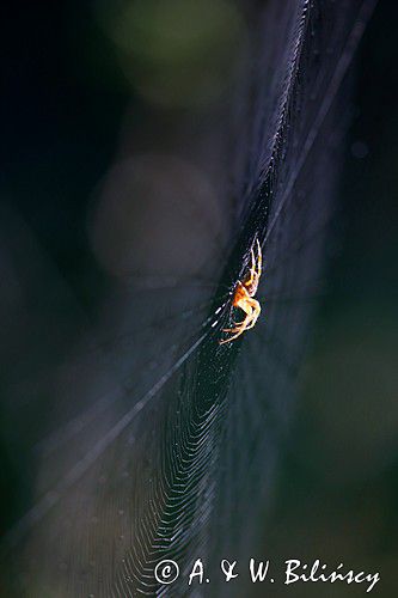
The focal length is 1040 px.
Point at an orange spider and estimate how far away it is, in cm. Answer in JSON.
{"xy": [246, 297], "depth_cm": 20.6}
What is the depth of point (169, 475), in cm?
21.4
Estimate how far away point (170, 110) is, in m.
0.209
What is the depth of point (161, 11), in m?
0.205
